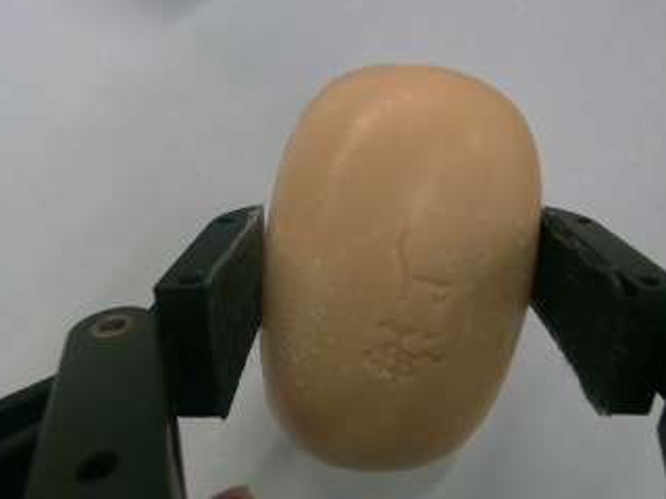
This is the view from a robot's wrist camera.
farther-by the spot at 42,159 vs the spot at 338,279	96 mm
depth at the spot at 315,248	86 mm
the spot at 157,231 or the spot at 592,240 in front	the spot at 592,240
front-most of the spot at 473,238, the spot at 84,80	the spot at 473,238
